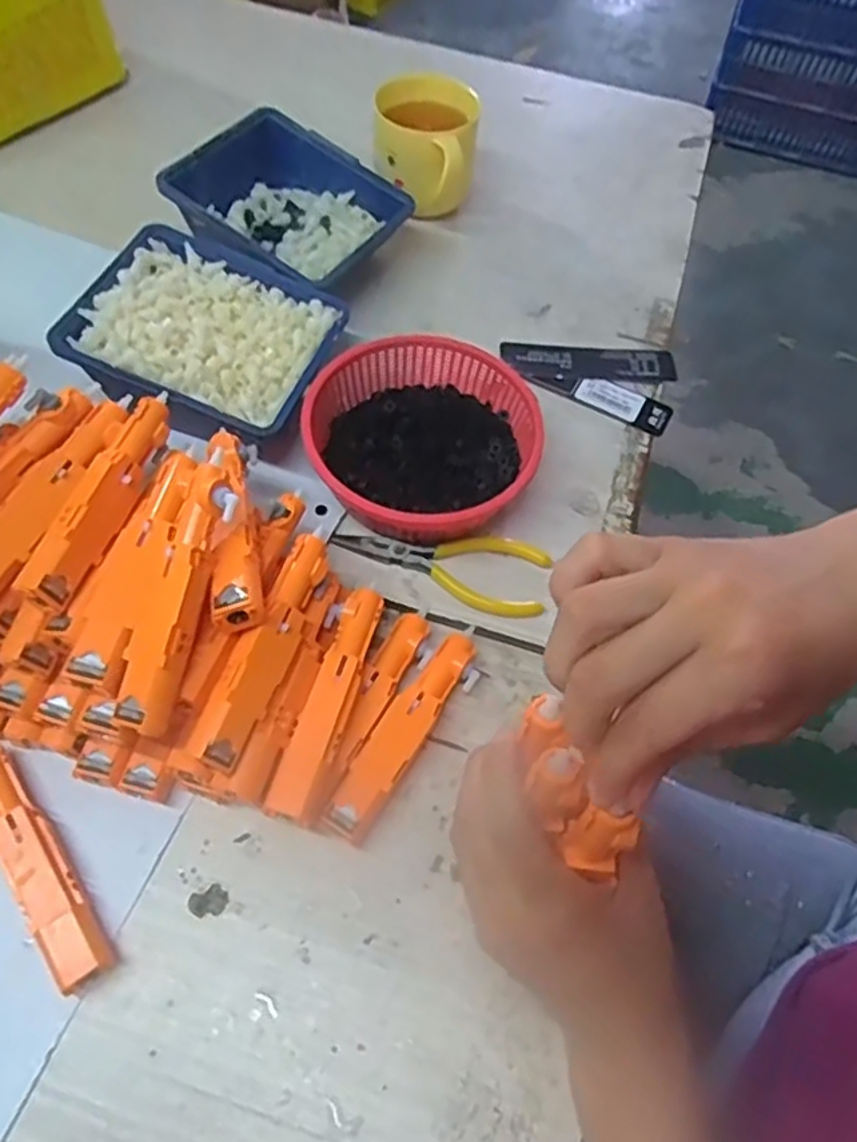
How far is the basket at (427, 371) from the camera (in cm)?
44.9
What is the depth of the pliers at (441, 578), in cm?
42.7
